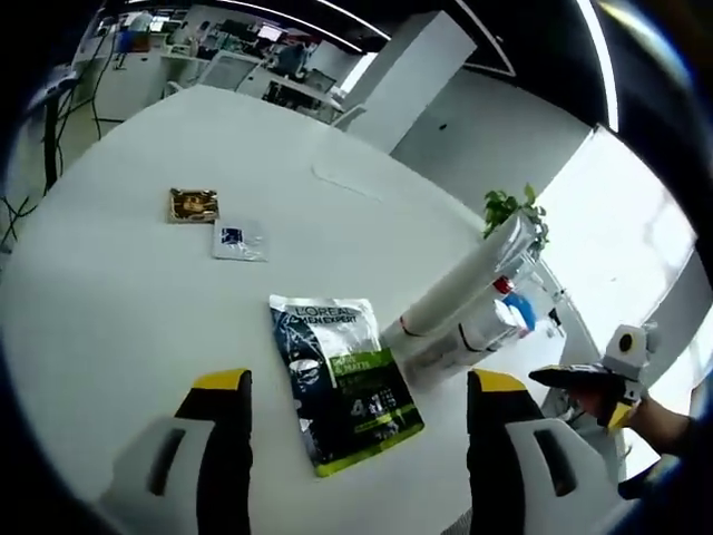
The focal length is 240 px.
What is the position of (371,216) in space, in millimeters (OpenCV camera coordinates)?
(20, -95, 442)

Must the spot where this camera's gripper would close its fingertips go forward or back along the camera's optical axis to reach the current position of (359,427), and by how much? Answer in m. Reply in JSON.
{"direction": "forward", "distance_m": 0.036}

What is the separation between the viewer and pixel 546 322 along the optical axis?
0.874 m

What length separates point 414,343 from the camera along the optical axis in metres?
0.233

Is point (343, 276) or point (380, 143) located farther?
point (380, 143)

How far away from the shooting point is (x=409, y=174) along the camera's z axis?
1.017 m

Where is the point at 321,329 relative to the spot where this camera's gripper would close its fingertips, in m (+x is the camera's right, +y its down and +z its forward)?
(-0.034, 0.007, 0.085)

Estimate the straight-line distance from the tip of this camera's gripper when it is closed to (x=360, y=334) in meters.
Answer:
0.109

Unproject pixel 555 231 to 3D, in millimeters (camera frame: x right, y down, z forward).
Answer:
(1992, -364, 1781)

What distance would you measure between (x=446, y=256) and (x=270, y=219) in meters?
0.411

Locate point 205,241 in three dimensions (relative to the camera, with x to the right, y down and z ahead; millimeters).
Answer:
(-156, -26, 198)

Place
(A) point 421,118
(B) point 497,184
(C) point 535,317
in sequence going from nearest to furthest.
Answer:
(C) point 535,317 → (B) point 497,184 → (A) point 421,118

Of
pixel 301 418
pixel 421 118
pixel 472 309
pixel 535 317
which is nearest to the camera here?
pixel 301 418

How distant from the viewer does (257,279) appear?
20.8cm

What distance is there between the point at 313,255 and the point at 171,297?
169 millimetres

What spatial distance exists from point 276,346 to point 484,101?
369.7 cm

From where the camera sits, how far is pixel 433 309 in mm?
206

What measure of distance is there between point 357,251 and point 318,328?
153 mm

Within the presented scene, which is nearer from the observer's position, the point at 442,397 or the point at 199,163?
the point at 442,397

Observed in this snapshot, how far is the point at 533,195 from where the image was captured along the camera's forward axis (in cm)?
84.7

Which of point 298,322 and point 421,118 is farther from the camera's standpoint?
point 421,118

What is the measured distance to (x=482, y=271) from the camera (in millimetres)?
174

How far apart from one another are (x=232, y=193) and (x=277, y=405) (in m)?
0.256

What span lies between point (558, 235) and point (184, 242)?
2699 millimetres

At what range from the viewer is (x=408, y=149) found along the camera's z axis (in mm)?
3357

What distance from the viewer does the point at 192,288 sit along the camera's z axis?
161 millimetres

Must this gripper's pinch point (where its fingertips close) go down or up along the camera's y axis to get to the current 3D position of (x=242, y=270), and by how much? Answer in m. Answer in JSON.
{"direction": "up", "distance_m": 0.047}
